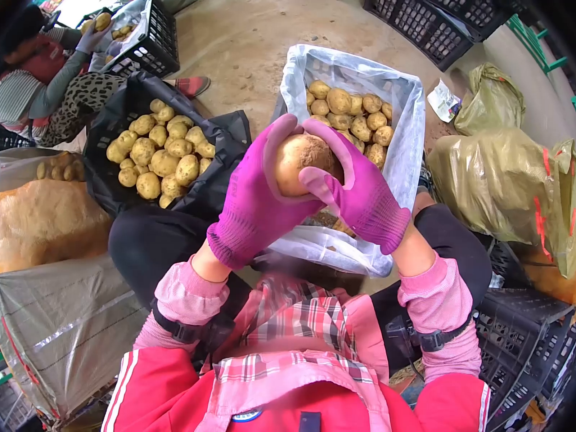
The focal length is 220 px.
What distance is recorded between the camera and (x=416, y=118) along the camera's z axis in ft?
1.36

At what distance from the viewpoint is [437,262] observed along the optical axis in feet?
0.67

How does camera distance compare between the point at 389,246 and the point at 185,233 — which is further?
the point at 185,233

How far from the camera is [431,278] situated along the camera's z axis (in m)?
0.20

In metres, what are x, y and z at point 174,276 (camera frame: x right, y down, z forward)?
(-0.146, 0.076, 0.251)

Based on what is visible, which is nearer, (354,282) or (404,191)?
(404,191)

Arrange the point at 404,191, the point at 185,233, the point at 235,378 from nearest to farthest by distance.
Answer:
1. the point at 235,378
2. the point at 185,233
3. the point at 404,191

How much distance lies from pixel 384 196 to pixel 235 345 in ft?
1.13

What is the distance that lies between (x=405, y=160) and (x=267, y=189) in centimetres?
38.4

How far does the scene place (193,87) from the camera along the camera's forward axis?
2.247ft

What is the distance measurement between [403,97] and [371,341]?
58.1 centimetres

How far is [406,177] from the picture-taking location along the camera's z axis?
1.398 ft

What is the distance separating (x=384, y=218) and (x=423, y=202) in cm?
40.1

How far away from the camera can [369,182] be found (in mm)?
208

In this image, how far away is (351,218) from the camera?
8.08 inches

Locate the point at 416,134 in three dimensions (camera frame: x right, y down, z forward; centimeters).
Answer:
(29.2, -19.0, 41.6)

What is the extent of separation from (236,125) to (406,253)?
1.438 feet

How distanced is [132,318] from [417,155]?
738mm

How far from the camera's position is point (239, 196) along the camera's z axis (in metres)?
0.21

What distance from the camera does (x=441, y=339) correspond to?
200mm

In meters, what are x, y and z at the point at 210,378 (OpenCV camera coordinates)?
(-0.089, 0.189, 0.195)

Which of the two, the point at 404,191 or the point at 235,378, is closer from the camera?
the point at 235,378

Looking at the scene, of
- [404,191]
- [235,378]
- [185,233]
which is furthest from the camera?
[404,191]
